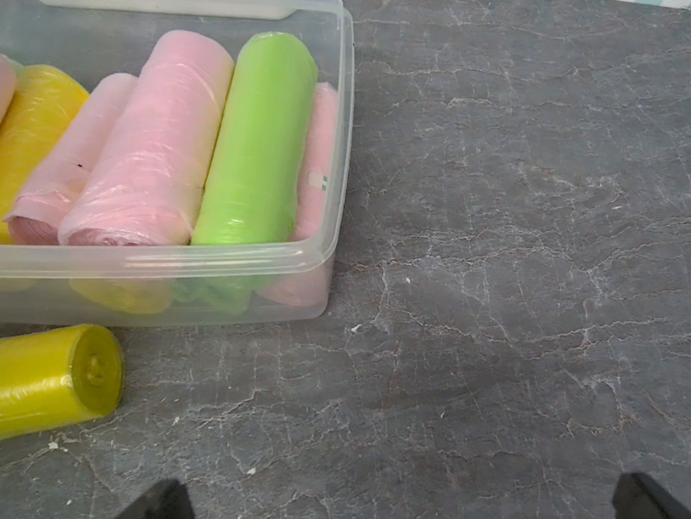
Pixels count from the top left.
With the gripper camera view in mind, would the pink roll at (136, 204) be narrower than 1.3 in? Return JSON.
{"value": false}
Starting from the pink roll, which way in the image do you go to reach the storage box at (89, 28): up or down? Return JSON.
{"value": "up"}
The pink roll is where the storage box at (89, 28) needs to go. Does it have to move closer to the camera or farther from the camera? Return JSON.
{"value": "closer"}
